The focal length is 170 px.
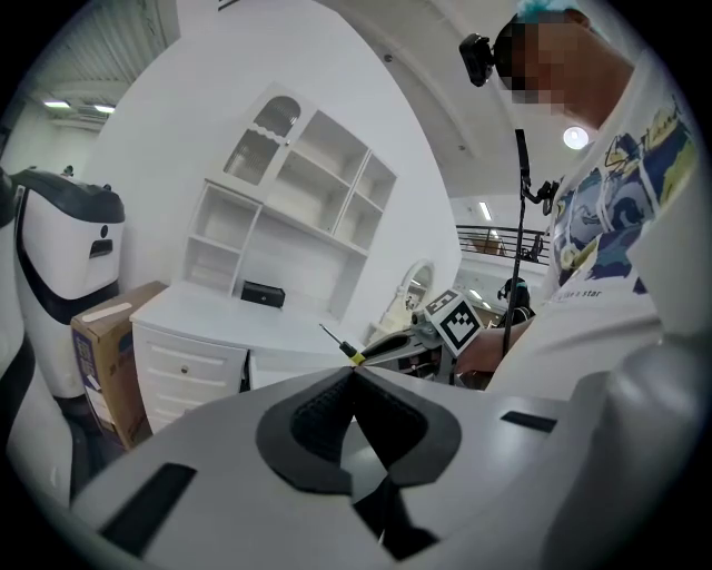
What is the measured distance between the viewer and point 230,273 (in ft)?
2.72

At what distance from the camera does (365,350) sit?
28.0 cm

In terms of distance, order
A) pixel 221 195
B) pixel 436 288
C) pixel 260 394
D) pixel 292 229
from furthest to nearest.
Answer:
1. pixel 436 288
2. pixel 292 229
3. pixel 221 195
4. pixel 260 394

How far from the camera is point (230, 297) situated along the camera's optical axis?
720 millimetres

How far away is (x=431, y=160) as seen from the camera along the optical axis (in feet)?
4.78

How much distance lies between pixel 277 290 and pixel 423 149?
6.093 feet

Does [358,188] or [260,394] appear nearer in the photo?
[260,394]

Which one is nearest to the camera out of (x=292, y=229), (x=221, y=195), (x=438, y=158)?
(x=221, y=195)

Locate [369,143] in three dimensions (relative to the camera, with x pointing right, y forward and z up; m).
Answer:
(0.115, 1.028, 1.046)

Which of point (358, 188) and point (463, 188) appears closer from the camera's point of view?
point (358, 188)

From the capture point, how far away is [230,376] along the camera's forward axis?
0.44 metres

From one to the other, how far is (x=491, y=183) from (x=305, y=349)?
19.344 feet

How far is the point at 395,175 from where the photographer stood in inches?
39.34

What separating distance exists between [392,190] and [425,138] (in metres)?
1.09

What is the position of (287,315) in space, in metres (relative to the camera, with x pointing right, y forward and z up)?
(-0.356, 0.852, -0.169)

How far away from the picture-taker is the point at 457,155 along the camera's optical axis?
3.51m

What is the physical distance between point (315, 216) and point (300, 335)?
0.73 metres

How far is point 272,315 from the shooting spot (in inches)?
30.18

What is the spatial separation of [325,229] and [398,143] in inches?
42.38

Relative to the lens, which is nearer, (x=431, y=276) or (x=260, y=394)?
(x=260, y=394)

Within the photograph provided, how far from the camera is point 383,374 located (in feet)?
0.31

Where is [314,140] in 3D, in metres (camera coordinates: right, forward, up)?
(-0.251, 0.849, 0.898)

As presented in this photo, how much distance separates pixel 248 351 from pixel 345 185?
919mm
